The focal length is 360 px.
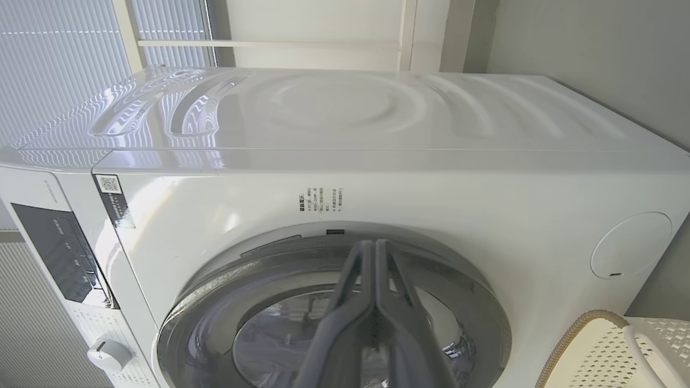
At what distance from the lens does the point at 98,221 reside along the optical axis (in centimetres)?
38.6

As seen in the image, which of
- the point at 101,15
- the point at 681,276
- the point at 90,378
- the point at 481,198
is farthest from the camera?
the point at 90,378

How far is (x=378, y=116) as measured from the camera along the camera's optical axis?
453 mm

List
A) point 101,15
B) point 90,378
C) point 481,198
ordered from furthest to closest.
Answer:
point 90,378
point 101,15
point 481,198

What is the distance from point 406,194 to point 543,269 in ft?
0.672

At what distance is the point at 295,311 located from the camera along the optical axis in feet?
1.467

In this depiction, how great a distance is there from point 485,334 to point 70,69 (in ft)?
3.892

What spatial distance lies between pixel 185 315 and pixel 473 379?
36.4cm

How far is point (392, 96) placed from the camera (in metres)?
0.515

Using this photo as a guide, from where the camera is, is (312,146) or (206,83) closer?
(312,146)

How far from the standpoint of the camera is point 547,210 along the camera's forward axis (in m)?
0.367

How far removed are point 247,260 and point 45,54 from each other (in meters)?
1.018

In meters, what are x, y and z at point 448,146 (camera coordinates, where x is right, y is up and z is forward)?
(0.114, 0.052, 0.388)

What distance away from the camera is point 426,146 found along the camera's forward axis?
0.385 meters

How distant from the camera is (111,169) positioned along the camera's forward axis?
0.355m

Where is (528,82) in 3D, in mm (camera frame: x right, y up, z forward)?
(318, 193, 600)

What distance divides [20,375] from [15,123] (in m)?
1.225

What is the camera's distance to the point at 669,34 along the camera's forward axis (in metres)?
0.415

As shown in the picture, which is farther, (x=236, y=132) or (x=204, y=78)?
(x=204, y=78)

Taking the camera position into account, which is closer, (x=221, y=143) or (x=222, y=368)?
(x=221, y=143)

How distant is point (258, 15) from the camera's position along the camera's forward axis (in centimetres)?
94.9

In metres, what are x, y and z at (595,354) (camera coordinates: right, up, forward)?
(0.336, -0.216, 0.456)

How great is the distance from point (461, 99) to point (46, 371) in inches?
79.50
